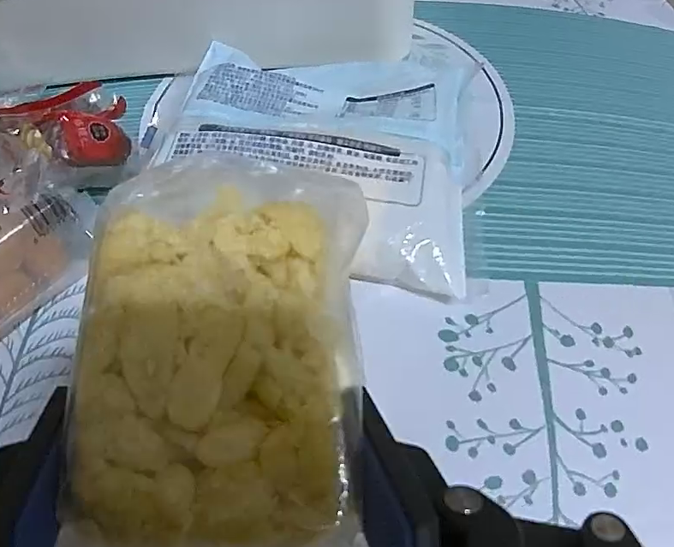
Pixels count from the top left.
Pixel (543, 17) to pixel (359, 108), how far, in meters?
It's about 0.19 m.

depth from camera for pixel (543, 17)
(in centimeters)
The camera is 32 cm from pixel (543, 17).

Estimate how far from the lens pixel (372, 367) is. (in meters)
0.18 m or so.

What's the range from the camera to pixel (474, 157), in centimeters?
The camera is 24 cm from pixel (474, 157).

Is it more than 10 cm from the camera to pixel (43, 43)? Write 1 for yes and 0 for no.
1

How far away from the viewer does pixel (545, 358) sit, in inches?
Somewhere near 7 in.

